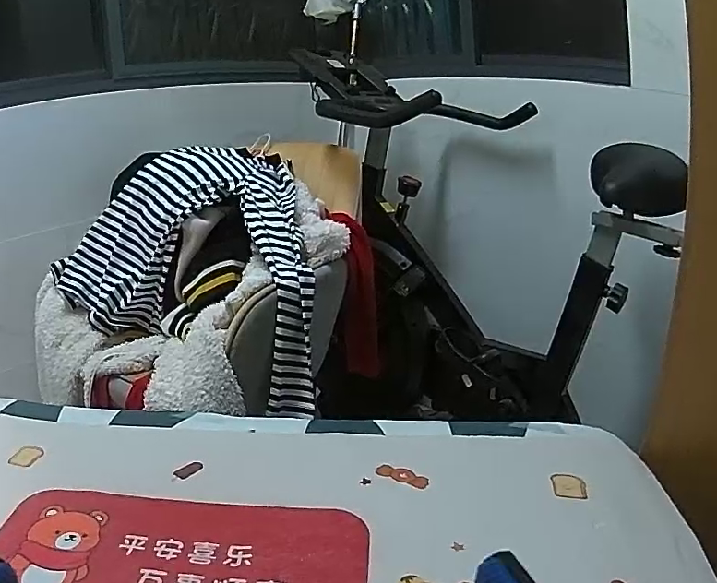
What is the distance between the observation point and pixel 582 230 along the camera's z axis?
1.26 m

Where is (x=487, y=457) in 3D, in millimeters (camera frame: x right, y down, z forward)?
(155, 185, 633)

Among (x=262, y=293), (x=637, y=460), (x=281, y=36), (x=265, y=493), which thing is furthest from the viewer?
(x=281, y=36)

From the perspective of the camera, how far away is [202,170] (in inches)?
39.87

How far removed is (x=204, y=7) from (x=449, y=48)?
0.76 m

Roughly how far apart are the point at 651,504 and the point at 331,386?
708mm

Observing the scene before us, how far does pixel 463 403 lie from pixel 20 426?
0.87 m

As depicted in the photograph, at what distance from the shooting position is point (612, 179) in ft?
2.91

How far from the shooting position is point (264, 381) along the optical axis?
35.10 inches

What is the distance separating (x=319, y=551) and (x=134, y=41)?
4.791ft

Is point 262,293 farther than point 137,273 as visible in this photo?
No

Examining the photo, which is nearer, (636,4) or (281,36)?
(636,4)

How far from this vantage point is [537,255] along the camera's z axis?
1357mm

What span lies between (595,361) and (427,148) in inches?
27.92

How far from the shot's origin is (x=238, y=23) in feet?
5.46

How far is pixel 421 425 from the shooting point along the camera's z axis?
702 mm

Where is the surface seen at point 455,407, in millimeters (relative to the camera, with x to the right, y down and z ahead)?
(217, 246, 1222)

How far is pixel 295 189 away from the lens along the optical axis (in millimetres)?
1091

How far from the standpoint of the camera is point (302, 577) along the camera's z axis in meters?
0.44

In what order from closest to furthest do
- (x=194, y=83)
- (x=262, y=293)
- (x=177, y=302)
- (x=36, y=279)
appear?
(x=262, y=293), (x=177, y=302), (x=36, y=279), (x=194, y=83)

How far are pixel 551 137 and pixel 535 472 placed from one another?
3.000 feet

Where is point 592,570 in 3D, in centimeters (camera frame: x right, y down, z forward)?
(22.9, 24.0, 44.9)

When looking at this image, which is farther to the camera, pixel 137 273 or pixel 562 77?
pixel 562 77
